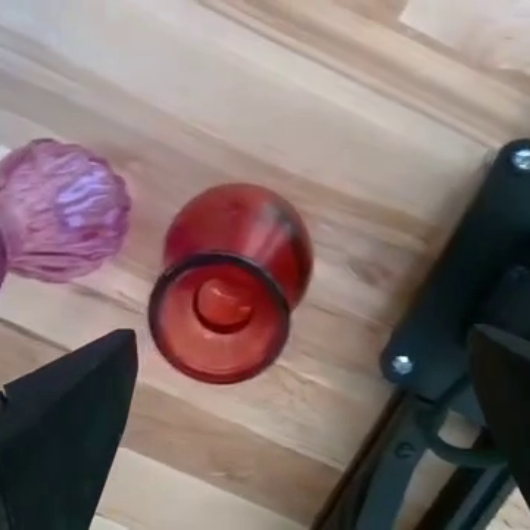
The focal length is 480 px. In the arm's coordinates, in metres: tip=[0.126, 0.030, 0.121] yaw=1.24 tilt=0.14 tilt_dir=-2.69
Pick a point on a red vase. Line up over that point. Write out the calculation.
Red vase: pixel (227, 293)
Spot straight below the gripper: (307, 231)
Error right in the image ≈ -0.023 m
Error up in the image ≈ 0.000 m
Image right, in the arm's axes = (cos(yaw), sin(yaw)) = (cos(1.24), sin(1.24)) = (0.325, 0.946)
Image up, in the arm's axes = (-sin(yaw), cos(yaw)) = (-0.946, 0.325)
Move = error right × image right + error up × image up = -0.023 × (0.325, 0.946) + 0.000 × (-0.946, 0.325) = (-0.007, -0.022) m
Goal = tip + move = (0.126, 0.030) + (-0.007, -0.022) = (0.119, 0.008) m
Length of the move = √((-0.007)² + (-0.022)²) = 0.023 m
Lined up already (within 0.02 m)? 0.023 ≥ 0.02, so no
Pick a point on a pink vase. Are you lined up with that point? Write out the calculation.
Pink vase: pixel (40, 227)
Spot straight below the gripper: (307, 231)
Error right in the image ≈ -0.096 m
Error up in the image ≈ 0.015 m
Image right, in the arm's axes = (cos(yaw), sin(yaw)) = (cos(1.24), sin(1.24)) = (0.325, 0.946)
Image up, in the arm's axes = (-sin(yaw), cos(yaw)) = (-0.946, 0.325)
Move = error right × image right + error up × image up = -0.096 × (0.325, 0.946) + 0.015 × (-0.946, 0.325) = (-0.045, -0.086) m
Goal = tip + move = (0.126, 0.030) + (-0.045, -0.086) = (0.081, -0.056) m
Length of the move = √((-0.045)² + (-0.086)²) = 0.097 m
Lined up (within 0.02 m)? 0.097 ≥ 0.02, so no
